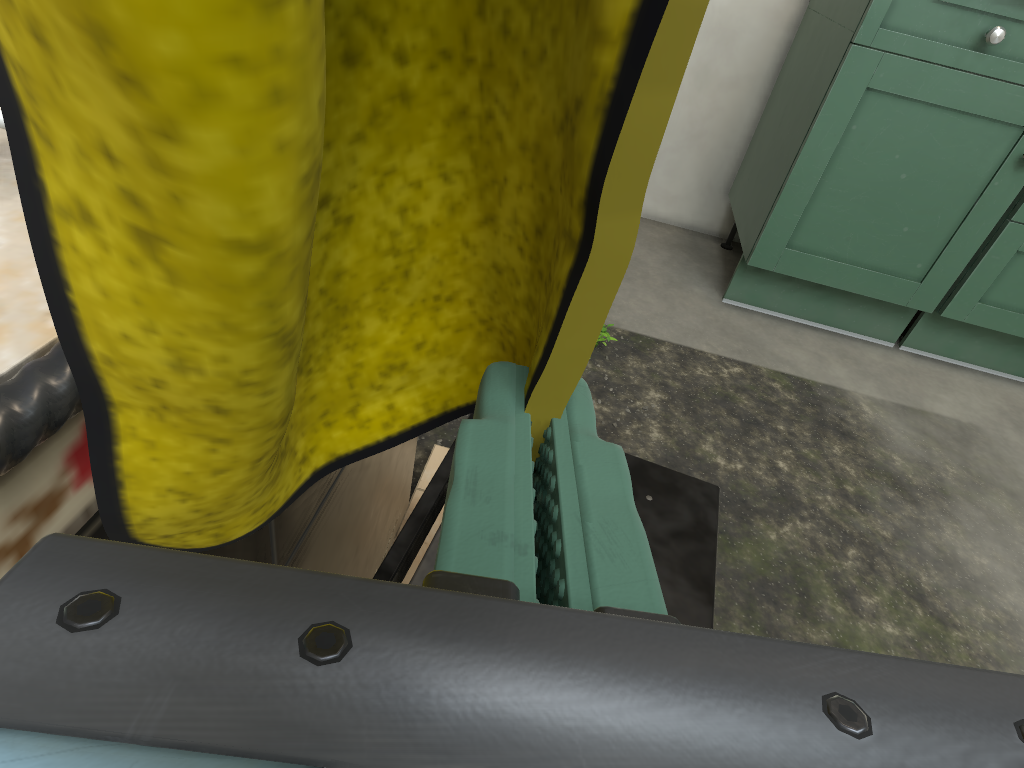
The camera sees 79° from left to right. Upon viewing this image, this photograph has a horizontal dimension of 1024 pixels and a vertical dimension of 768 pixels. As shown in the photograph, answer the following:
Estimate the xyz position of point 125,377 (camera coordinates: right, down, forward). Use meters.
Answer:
(-0.063, -0.001, 0.101)

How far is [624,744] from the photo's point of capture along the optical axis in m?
0.05

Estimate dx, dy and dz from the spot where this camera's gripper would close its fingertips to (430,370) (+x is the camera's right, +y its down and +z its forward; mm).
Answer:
(-28, -9, 27)

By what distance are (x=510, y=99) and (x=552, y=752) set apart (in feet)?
0.35

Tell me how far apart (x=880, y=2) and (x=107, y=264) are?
162.7cm

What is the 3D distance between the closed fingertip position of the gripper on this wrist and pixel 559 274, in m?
0.05

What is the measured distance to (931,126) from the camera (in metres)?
1.39

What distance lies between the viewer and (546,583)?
99 mm

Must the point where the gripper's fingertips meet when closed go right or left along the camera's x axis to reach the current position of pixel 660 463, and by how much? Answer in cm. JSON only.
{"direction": "right", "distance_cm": 28.3}

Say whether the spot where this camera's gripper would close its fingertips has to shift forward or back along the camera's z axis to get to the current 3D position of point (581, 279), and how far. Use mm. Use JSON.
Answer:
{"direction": "back", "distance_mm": 48}

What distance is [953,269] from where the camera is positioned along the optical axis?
1.55m

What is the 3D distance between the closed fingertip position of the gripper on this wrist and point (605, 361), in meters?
1.30

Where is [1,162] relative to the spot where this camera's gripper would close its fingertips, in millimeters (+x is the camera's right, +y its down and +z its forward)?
(-218, -97, 105)

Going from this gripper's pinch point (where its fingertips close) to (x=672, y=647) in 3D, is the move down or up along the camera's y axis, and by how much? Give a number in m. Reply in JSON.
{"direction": "down", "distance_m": 0.022}

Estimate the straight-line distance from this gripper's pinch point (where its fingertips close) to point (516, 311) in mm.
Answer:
23

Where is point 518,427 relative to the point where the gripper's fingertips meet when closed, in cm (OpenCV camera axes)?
(-0.3, 0.4, -3.1)

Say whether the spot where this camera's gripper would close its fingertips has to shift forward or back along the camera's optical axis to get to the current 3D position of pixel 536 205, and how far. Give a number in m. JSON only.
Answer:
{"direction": "back", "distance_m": 0.027}

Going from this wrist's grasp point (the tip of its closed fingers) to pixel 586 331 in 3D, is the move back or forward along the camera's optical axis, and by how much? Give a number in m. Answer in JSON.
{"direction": "back", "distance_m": 0.040}

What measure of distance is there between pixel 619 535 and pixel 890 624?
1.15m

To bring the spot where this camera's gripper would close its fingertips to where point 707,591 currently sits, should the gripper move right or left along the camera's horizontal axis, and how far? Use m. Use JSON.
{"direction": "right", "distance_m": 0.151}
